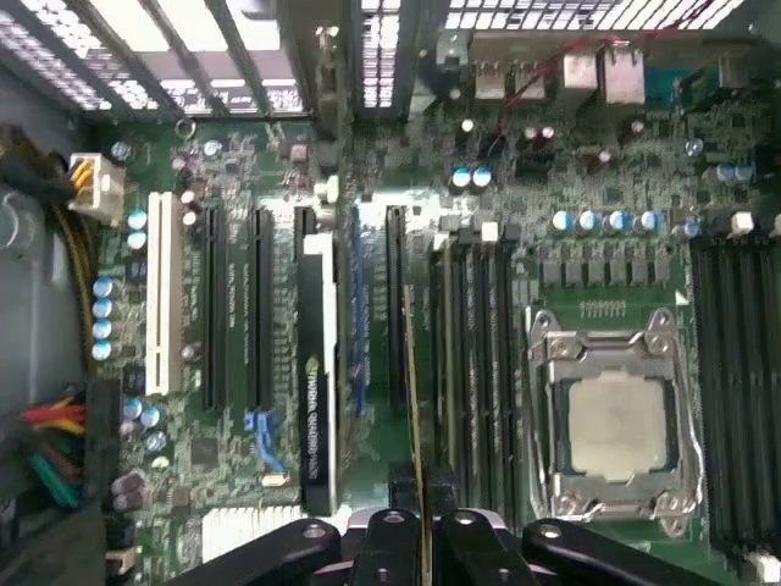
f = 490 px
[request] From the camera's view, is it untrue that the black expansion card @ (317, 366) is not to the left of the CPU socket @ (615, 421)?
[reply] Yes
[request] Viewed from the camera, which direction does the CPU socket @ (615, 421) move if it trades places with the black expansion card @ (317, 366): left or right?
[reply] Left
